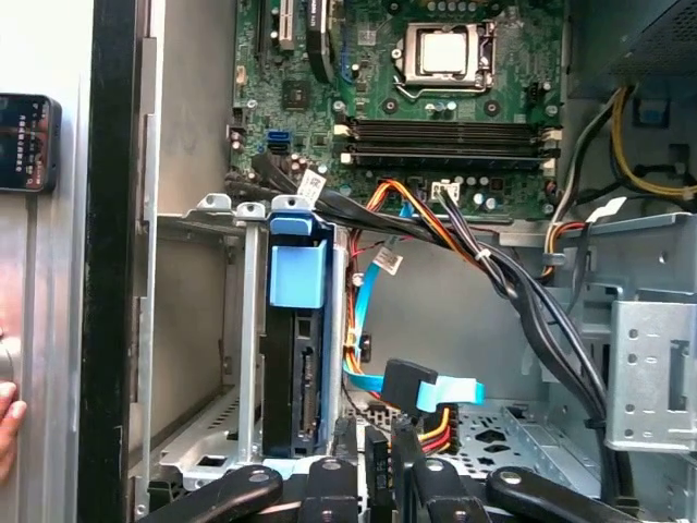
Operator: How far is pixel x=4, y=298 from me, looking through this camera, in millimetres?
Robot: 359
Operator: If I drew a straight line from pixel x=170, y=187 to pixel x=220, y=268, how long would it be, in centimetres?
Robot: 9.9
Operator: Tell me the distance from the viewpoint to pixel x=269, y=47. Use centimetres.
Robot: 32.5
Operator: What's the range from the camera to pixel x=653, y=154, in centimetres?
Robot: 32.0
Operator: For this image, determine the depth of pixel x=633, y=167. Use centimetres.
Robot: 32.1
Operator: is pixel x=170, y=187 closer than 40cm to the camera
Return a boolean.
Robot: true
